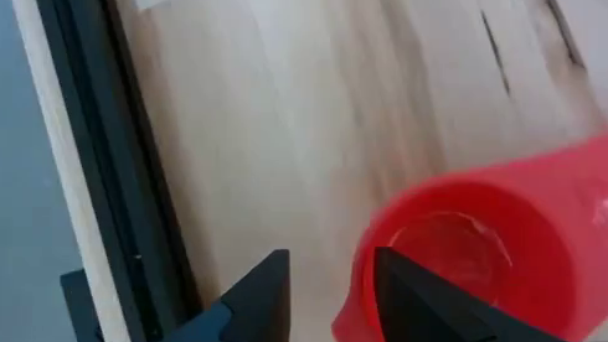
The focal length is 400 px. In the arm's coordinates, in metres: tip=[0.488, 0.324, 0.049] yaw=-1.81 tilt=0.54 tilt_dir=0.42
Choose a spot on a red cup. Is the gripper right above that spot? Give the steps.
Red cup: at (477, 267)
Where the gripper would land: (358, 256)
Offset right in the picture ≈ 0.039 m
Offset up in the picture ≈ -0.002 m
Picture right, in the arm's axes = (cos(yaw), sin(yaw)) = (cos(-1.81), sin(-1.81)) = (-0.237, -0.972)
Picture up, in the arm's axes = (-sin(yaw), cos(yaw)) = (0.972, -0.237)
Move = offset right * picture right + offset up * picture up = 0.039 * (-0.237, -0.972) + (-0.002) * (0.972, -0.237) = (-0.011, -0.037) m
Target = tip + move = (0.488, 0.324) + (-0.011, -0.037) = (0.477, 0.287) m
Distance to move = sqrt((-0.011)^2 + (-0.037)^2) = 0.039 m
Lined up (within 0.02 m)? 0.039 >= 0.02, so no
